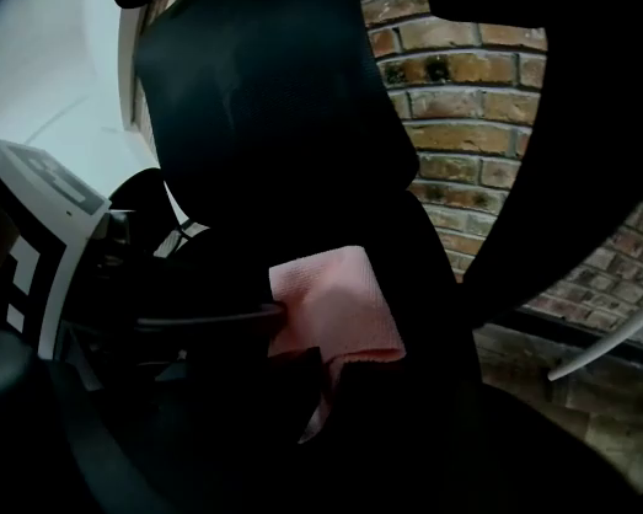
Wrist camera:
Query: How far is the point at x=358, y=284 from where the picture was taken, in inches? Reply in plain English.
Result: The estimated depth of the point at x=358, y=284 from the camera is 5.2 in.
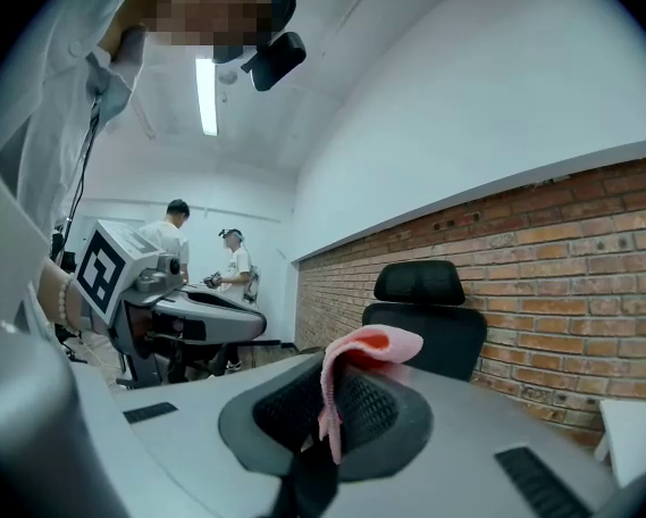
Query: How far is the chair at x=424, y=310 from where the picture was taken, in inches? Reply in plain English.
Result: The estimated depth of the chair at x=424, y=310 from the camera is 26.0 in.
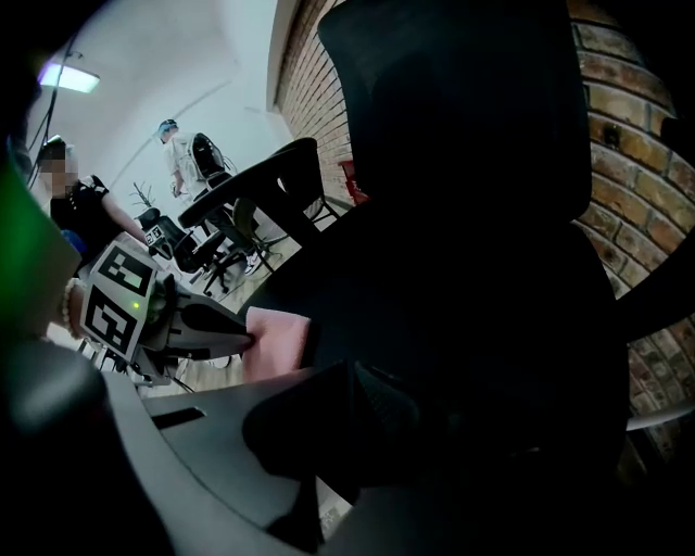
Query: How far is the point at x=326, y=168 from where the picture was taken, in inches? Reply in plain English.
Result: The estimated depth of the point at x=326, y=168 from the camera is 56.7 in.
